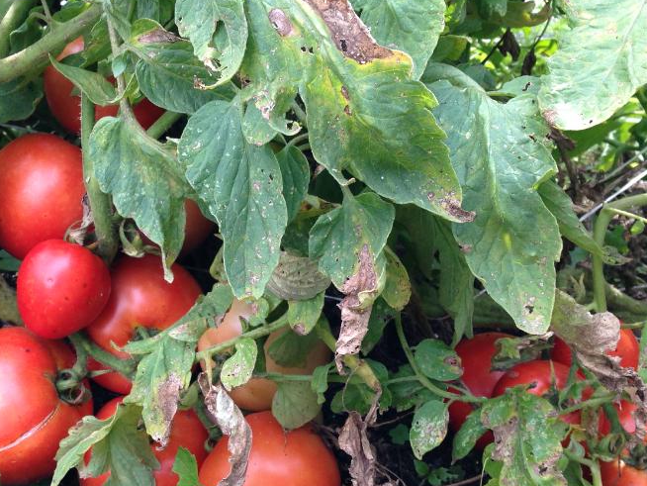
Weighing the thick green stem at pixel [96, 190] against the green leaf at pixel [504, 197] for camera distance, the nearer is the green leaf.
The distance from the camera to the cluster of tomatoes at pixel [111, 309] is 71.9 cm.
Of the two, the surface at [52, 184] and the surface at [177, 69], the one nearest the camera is the surface at [177, 69].
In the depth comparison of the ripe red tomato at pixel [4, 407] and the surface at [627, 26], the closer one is the surface at [627, 26].
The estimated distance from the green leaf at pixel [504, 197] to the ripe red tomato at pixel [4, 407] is 28.0 cm.
